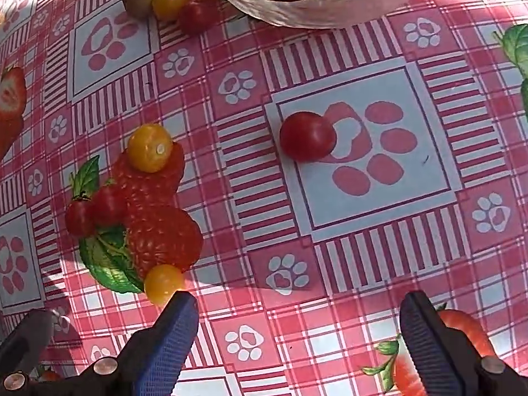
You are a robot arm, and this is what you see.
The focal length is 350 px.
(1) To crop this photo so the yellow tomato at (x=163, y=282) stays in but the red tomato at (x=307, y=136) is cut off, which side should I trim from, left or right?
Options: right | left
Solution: right
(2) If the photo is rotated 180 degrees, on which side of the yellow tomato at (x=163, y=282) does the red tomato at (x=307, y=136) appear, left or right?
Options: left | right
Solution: left
